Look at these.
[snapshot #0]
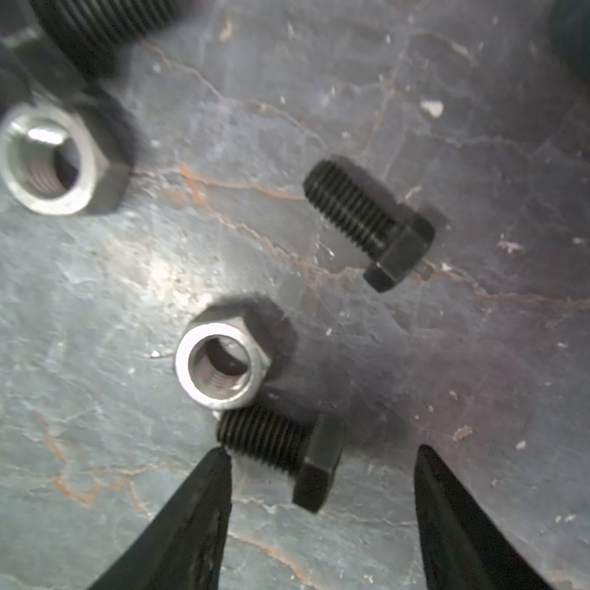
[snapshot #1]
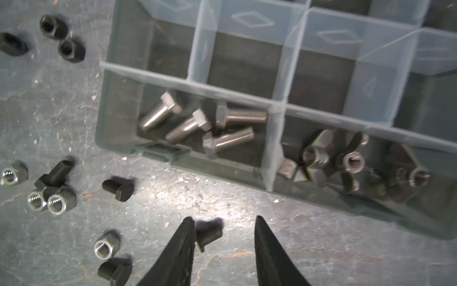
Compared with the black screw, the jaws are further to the right in the image.
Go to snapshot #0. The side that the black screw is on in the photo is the right.
